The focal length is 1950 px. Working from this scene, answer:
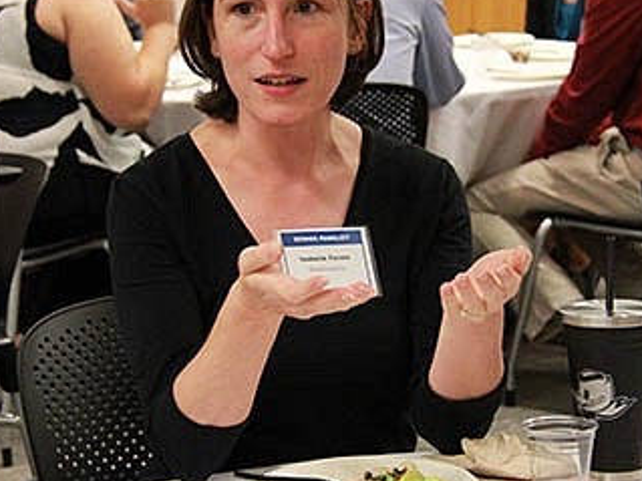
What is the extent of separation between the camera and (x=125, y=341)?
2576mm

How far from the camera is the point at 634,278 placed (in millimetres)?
5753

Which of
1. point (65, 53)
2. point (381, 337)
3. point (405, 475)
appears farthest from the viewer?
point (65, 53)

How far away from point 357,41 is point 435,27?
2697 millimetres

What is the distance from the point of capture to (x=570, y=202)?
5.34m

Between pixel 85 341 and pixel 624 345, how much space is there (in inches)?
31.9

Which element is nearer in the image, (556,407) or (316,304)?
(316,304)

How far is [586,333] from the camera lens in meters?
2.22

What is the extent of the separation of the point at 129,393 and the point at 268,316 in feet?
1.52

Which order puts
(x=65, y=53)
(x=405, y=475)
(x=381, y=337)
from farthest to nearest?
(x=65, y=53)
(x=381, y=337)
(x=405, y=475)

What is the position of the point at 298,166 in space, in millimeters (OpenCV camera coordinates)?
(-31, -103, 2706)

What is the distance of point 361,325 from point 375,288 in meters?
0.42

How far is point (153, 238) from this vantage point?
102 inches

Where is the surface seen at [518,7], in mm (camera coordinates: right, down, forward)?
(933, -1104, 9246)

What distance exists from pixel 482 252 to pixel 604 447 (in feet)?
10.8

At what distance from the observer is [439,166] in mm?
2756

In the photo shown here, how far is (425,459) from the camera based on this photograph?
2285 mm

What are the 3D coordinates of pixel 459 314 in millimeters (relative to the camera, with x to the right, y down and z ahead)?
(167, 89, 2352)

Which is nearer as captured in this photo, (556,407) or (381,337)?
(381,337)

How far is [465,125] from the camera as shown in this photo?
554 centimetres

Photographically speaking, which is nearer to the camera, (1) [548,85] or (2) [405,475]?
(2) [405,475]

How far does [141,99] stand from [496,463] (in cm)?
308

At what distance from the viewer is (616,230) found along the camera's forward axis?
17.2 feet
